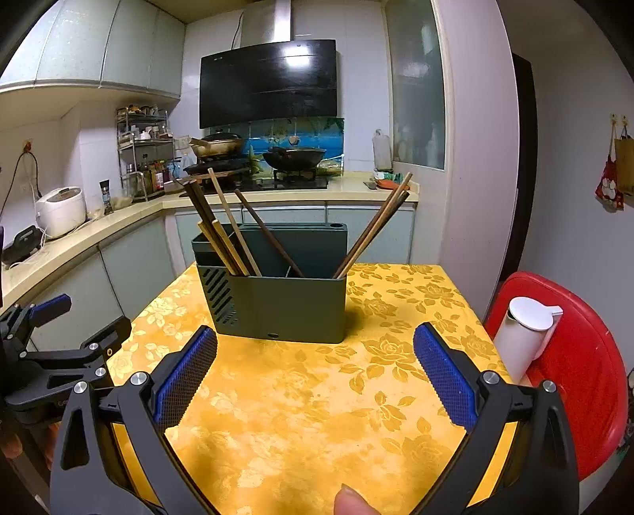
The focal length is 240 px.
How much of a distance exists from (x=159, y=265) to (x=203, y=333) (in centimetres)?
118.8

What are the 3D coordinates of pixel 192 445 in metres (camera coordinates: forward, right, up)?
(0.188, -0.137, -0.208)

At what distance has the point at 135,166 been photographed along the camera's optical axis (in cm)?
101.5

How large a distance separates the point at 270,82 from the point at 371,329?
4.613ft

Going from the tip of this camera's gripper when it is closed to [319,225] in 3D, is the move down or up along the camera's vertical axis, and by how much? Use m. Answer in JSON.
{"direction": "up", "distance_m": 0.086}

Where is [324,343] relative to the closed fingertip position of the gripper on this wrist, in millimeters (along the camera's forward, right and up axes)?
(227, 14, -91)

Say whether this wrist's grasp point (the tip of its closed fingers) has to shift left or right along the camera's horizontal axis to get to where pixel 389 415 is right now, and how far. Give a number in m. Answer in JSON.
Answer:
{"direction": "right", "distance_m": 0.086}

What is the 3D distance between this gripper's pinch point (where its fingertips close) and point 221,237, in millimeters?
187

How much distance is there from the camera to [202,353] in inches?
3.74

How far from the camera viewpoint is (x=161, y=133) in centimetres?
120.9

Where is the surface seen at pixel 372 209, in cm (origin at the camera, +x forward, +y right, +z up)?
(99.3, 24.1, 21.2)

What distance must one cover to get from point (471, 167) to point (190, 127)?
5.478 ft

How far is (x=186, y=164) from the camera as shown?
4.504 ft

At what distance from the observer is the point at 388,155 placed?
1.284 meters

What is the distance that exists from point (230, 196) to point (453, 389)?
106.9 cm

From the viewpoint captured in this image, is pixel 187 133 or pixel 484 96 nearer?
pixel 484 96

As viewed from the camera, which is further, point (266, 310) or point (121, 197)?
point (121, 197)

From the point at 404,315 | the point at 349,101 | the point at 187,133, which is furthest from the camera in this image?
the point at 187,133

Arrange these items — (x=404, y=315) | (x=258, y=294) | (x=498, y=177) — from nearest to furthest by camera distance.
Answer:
1. (x=258, y=294)
2. (x=404, y=315)
3. (x=498, y=177)

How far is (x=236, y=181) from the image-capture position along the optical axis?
3.671 feet

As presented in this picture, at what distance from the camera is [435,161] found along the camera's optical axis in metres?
0.773

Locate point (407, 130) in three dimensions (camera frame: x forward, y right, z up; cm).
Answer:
(105.1, 47.3, 65.9)

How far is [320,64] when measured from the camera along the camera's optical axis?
106.5 cm

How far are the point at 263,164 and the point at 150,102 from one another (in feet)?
3.052

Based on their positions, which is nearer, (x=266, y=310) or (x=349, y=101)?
(x=266, y=310)

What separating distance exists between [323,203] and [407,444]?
915mm

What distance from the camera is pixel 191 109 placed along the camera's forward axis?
50.92 inches
